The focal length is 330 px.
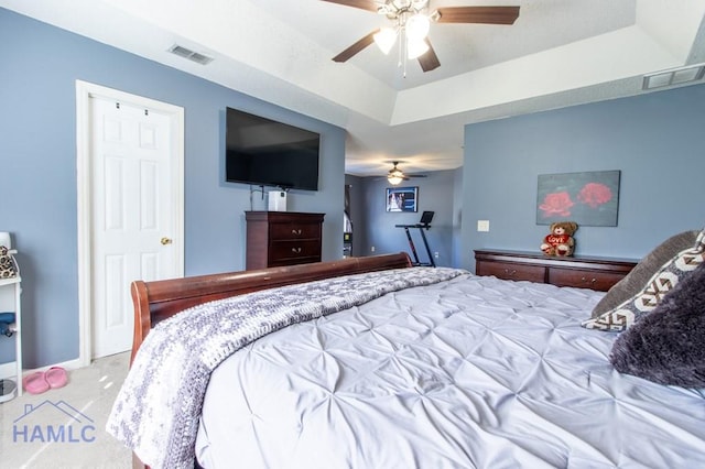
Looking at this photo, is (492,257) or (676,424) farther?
(492,257)

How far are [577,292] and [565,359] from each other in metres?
1.13

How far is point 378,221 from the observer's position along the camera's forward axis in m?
8.78

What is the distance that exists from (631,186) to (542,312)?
8.87ft

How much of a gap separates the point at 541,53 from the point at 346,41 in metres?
1.82

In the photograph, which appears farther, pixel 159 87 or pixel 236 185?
pixel 236 185

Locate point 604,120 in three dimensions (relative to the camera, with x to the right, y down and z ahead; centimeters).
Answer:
(252, -114, 331)

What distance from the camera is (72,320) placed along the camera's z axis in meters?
2.43

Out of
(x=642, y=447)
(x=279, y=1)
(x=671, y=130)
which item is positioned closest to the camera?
(x=642, y=447)

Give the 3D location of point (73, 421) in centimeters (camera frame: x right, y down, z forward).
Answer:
(-151, 101, 179)

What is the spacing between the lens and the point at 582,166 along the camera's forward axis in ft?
11.3

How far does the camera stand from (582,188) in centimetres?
343

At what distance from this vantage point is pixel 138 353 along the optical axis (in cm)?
118

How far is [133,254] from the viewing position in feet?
9.03

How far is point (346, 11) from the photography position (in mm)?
2529

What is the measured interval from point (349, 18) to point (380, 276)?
207 cm

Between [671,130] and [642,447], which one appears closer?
[642,447]

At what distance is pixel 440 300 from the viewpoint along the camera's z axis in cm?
158

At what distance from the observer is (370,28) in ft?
9.05

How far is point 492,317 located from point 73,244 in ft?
9.30

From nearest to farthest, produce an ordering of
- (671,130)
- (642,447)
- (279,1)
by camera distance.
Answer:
(642,447), (279,1), (671,130)

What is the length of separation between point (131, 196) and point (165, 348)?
217cm

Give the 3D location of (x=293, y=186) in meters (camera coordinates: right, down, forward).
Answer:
(-0.68, -0.55, 3.82)
